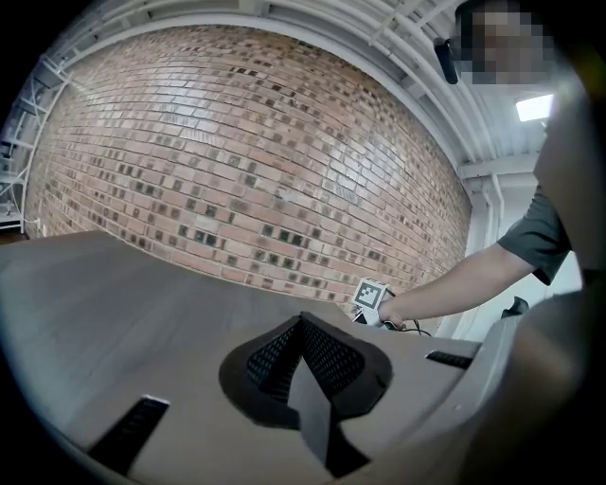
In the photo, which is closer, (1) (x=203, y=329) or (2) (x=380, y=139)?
(1) (x=203, y=329)

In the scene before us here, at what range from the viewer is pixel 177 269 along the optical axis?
42.9 centimetres

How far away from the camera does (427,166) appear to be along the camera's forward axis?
0.93m

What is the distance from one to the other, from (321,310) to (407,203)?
933 mm

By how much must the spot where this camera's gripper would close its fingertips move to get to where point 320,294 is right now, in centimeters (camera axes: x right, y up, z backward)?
(9.3, -24.6, -64.2)

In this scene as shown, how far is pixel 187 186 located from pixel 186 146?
199mm

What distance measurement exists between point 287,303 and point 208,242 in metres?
0.43

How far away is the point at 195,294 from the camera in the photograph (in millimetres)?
356

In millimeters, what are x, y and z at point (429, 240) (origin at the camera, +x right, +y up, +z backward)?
(1120, -3, -1011)

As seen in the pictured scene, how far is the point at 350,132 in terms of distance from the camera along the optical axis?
69.1 centimetres

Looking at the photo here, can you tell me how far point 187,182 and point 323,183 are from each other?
64.2cm

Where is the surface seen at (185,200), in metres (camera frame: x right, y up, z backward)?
(-0.517, 0.175, -0.516)

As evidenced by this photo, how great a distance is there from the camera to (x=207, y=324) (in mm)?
272

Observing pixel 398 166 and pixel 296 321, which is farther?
pixel 398 166

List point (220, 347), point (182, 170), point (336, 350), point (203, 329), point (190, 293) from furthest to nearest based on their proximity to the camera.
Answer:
point (182, 170) → point (190, 293) → point (203, 329) → point (220, 347) → point (336, 350)

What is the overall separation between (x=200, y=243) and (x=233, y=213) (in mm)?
204

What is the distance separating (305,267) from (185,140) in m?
0.86

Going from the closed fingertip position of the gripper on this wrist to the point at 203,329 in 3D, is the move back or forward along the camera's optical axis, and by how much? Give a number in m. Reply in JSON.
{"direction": "forward", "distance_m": 0.141}

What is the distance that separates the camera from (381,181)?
783mm

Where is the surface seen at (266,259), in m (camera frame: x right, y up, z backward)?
(-0.165, -0.090, -0.649)

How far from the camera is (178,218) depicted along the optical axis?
0.52 metres

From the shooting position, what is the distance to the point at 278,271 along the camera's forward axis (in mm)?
672

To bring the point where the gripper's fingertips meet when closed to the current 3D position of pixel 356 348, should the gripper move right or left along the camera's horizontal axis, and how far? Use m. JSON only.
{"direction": "right", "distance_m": 0.019}

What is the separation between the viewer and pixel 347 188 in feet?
2.37

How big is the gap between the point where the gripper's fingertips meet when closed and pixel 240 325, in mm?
318

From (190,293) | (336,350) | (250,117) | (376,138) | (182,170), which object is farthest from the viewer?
(376,138)

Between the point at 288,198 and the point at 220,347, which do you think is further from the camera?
the point at 288,198
